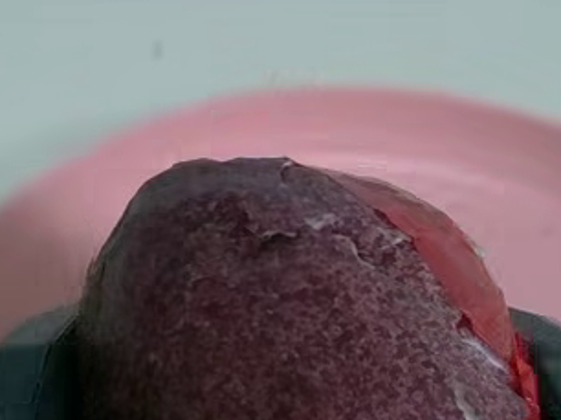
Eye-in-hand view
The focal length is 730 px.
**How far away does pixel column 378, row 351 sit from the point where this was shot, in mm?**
Approximately 63 millimetres

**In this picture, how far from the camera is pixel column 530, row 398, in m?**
Approximately 0.068 metres

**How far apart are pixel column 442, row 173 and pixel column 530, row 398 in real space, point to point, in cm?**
Approximately 12.9 centimetres

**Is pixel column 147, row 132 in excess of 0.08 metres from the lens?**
Yes

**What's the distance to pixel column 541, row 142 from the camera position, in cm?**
Approximately 19.5 centimetres

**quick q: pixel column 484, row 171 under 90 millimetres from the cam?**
No

